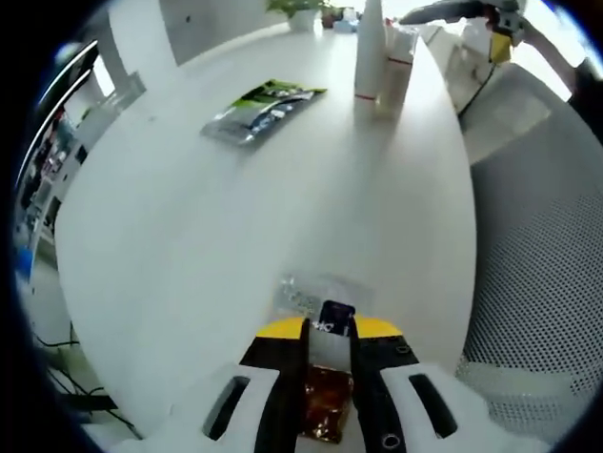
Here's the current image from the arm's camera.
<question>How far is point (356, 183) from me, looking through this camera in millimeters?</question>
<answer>165</answer>
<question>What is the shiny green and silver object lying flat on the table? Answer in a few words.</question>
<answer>A snack-style foil packet</answer>
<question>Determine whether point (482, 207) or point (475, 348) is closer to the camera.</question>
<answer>point (475, 348)</answer>
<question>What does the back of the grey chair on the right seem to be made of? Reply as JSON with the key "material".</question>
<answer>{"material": "mesh"}</answer>
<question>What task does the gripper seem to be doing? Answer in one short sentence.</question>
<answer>It seems to be picking up or placing a small packet on the table.</answer>
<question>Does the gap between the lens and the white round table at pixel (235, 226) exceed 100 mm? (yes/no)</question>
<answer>Yes</answer>
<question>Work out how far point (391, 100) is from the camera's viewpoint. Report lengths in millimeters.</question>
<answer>176</answer>
